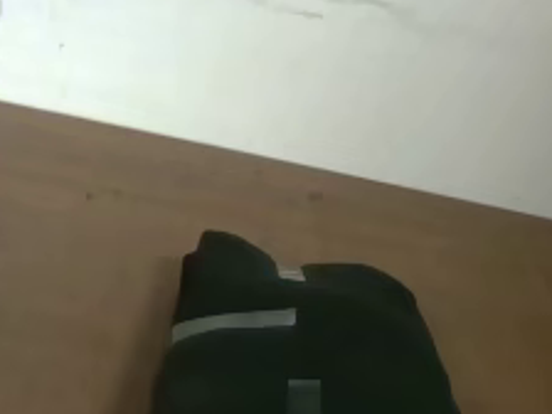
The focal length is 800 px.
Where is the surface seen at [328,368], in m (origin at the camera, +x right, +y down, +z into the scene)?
(0.021, 0.064, 0.315)

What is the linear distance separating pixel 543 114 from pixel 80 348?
0.414 metres

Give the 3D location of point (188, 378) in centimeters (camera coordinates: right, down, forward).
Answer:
(-3.5, 6.7, 30.9)

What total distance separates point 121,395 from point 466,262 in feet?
0.973

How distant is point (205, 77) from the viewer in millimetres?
600

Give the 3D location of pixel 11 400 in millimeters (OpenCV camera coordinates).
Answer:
(-113, 82, 330)

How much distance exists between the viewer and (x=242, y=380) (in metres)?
0.303

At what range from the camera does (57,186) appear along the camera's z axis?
0.505m

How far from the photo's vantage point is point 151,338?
0.393 m

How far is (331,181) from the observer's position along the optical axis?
0.625m

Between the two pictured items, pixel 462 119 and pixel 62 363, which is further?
pixel 462 119

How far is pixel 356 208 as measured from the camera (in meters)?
0.595

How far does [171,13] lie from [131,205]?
15.3 cm

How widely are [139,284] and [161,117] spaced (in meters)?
0.211

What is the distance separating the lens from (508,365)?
0.457 metres

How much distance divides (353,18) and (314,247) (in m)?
0.175

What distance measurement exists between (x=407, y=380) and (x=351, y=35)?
12.89 inches

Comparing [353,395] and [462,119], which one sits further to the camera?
[462,119]

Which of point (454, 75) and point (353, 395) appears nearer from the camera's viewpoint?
point (353, 395)

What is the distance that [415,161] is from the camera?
0.640 m

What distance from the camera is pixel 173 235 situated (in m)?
0.490

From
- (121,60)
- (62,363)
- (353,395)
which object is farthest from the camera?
(121,60)

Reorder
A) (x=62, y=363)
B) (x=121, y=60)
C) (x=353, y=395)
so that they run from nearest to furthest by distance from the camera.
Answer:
(x=353, y=395)
(x=62, y=363)
(x=121, y=60)
